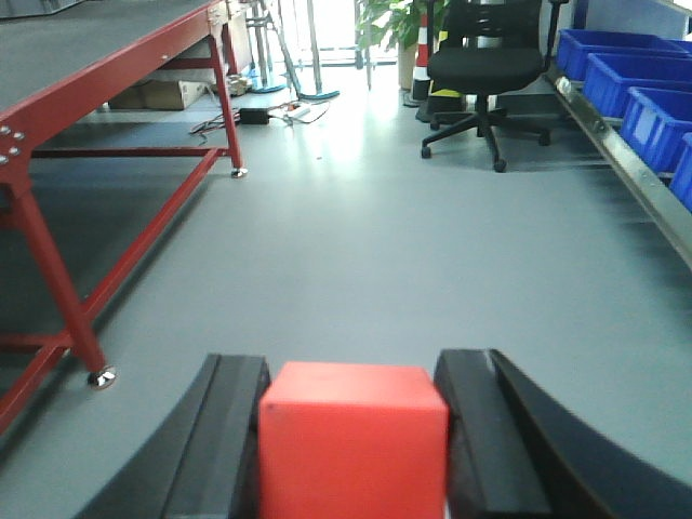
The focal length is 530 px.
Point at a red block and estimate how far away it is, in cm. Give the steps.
Position in the image: (354, 433)
Opposite edges: (260, 440), (446, 440)
Size in the image = 446 - 260 = 186 px
Physical size ~ 3.2 cm
Depth = focal length * physical size / size in the image = 530 * 3.2 / 186 = 9.1 cm
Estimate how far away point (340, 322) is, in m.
1.642
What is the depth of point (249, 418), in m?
0.090
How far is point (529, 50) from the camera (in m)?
2.407
